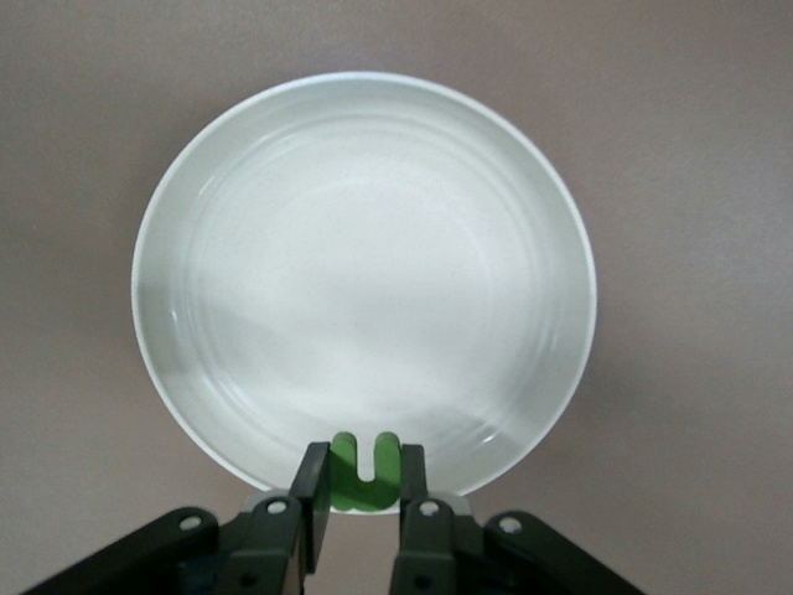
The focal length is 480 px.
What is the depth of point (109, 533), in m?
0.272
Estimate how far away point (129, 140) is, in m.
0.211
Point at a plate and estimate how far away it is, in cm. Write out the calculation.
Pixel: (364, 265)
Edges: (133, 276), (595, 287)
Apparent size = sqrt((595 - 133)^2 + (287 - 276)^2) = 462 px
Physical size ≈ 19.5 cm
Distance from the camera = focal length * physical size / apparent size = 480 * 19.5 / 462 = 20.3 cm
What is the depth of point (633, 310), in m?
0.231
